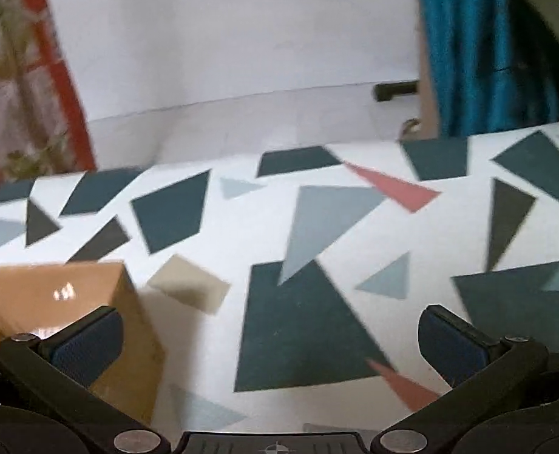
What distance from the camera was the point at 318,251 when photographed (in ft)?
1.44

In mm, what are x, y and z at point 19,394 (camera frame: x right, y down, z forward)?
(-48, 32, 71)

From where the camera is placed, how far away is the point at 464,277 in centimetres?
37.9

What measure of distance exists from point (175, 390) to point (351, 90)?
195.1 cm

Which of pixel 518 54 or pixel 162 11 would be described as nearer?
pixel 518 54

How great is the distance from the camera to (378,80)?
6.917 ft

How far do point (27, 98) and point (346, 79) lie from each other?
1582mm

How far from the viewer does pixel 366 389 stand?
30.9 centimetres

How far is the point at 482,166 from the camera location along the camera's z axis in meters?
0.51

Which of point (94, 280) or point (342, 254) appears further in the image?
point (342, 254)

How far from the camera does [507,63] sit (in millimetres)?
486

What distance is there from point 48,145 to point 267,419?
0.94 meters

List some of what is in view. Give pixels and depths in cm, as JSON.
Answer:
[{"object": "patterned table", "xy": [323, 324], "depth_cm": 36.5}]

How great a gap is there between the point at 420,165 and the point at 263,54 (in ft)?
5.69

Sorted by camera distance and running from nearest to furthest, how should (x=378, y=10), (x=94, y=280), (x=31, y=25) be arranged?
1. (x=94, y=280)
2. (x=31, y=25)
3. (x=378, y=10)

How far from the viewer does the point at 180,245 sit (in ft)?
1.55

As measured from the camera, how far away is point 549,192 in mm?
444

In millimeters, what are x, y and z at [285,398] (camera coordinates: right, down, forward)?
(4, 124, 313)
